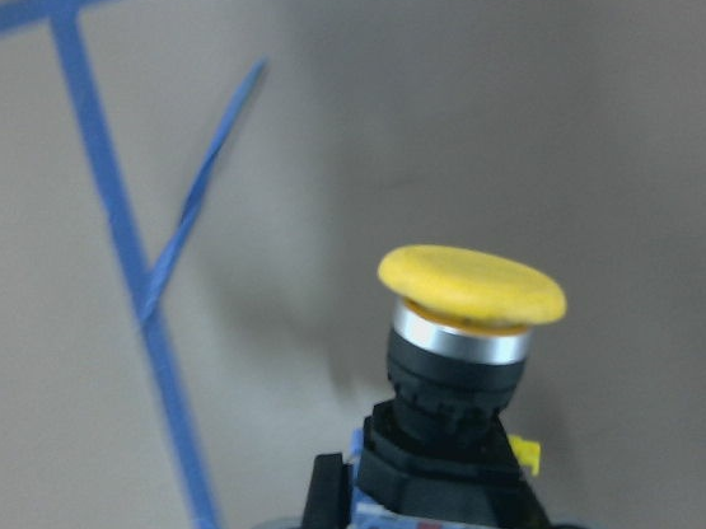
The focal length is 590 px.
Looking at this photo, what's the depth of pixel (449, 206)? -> The camera is 19.5 centimetres from pixel (449, 206).
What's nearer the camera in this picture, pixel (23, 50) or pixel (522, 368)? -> Looks like pixel (522, 368).
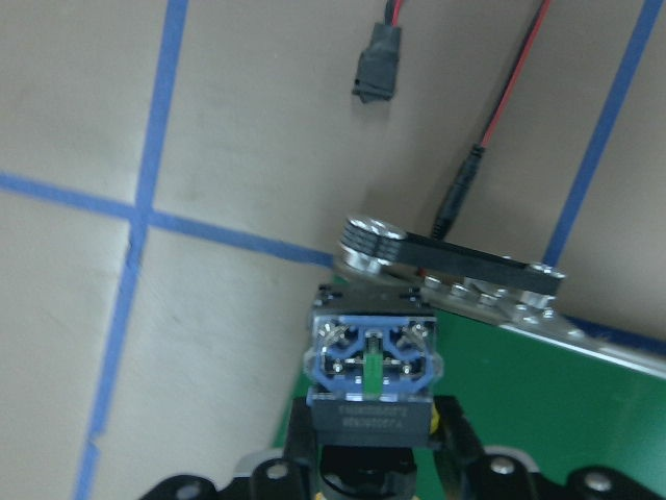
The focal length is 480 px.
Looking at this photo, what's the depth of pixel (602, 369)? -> The camera is 23.2 centimetres from pixel (602, 369).
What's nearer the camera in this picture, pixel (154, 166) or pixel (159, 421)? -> Looks like pixel (154, 166).
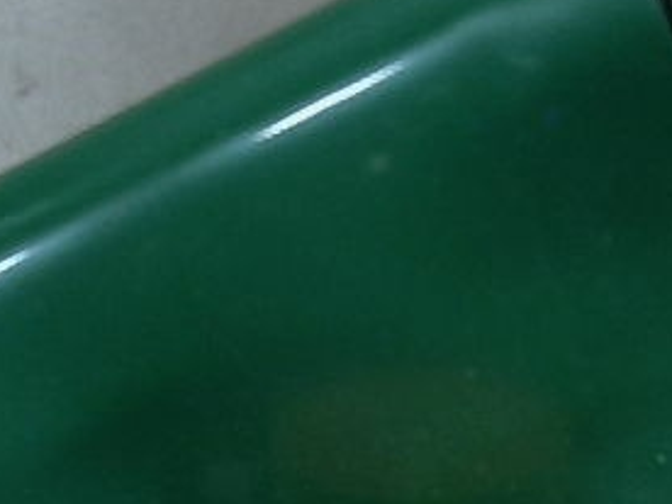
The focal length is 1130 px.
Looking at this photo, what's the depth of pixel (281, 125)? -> The camera is 14.3 centimetres from pixel (281, 125).
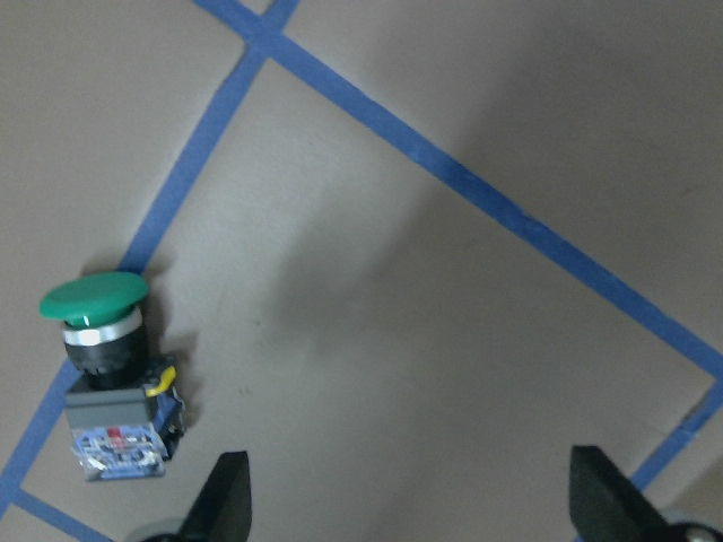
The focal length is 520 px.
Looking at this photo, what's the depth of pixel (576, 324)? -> The camera is 22.7 centimetres from pixel (576, 324).
